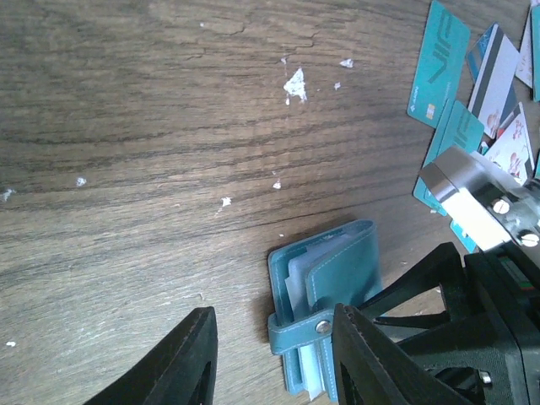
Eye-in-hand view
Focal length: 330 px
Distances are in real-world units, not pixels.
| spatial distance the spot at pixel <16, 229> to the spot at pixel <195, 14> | 4.8 inches |
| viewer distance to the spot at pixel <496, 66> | 11.5 inches |
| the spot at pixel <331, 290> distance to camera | 7.8 inches |
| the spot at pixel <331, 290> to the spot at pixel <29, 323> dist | 5.9 inches |
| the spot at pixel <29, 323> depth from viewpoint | 5.5 inches |
